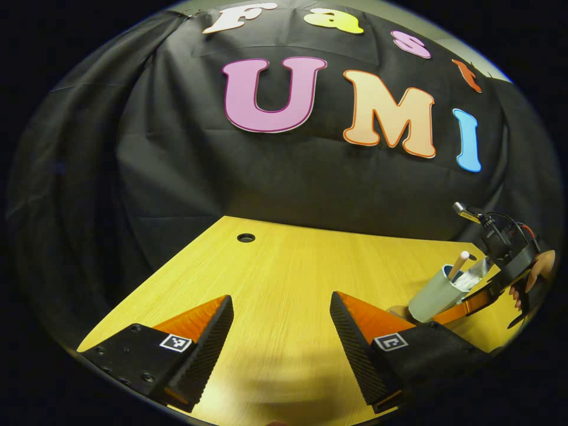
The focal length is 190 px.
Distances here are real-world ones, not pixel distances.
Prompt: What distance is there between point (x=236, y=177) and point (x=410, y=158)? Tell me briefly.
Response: Around 57.6 cm.

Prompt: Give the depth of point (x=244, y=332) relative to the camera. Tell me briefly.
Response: Maybe 22.5 cm.

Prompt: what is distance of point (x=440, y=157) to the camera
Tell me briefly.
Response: Approximately 47.9 cm.

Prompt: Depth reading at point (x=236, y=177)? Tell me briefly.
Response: Close to 56.7 cm.

